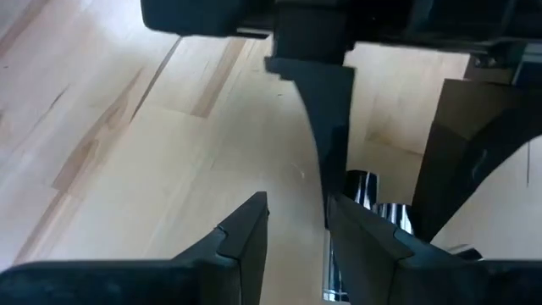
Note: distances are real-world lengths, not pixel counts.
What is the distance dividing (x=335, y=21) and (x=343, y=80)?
0.066ft

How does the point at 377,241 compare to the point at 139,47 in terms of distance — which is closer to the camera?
the point at 377,241

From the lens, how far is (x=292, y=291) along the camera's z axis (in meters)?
0.12

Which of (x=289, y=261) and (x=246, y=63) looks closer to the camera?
(x=289, y=261)

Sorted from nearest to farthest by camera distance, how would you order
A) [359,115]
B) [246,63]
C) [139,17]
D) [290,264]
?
[290,264]
[359,115]
[246,63]
[139,17]

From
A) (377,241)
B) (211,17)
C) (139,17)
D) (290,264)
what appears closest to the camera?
(377,241)

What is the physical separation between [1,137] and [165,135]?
0.10 m

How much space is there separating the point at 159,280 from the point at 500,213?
0.15 metres

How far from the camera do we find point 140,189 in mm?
144

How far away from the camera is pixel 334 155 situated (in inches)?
4.62

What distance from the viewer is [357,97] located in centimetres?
15.7

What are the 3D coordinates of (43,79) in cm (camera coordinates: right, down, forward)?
(-15.2, -5.0, 17.9)

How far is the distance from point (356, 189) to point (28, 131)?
0.627 feet

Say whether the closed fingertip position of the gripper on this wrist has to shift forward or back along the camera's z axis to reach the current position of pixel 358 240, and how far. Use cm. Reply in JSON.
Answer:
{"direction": "back", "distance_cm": 3.4}

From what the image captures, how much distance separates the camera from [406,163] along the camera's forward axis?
0.14 meters

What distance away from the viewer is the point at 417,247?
2.50 inches

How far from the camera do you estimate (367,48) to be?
6.69 inches

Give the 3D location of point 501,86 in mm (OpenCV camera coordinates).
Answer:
(80, -24, 96)

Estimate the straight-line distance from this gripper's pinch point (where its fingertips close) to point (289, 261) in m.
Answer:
0.03

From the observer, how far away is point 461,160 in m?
0.10

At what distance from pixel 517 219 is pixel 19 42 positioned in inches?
12.66

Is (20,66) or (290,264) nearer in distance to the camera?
(290,264)

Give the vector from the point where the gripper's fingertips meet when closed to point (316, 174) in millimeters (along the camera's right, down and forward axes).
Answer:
(12, -9, 31)

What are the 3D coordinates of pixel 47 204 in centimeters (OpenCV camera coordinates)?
(-12.0, 2.6, 14.4)

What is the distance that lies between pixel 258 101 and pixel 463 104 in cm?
10.0

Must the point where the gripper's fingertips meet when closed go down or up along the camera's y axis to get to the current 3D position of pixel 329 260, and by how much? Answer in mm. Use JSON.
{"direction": "down", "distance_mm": 28}

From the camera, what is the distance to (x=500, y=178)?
0.436 ft
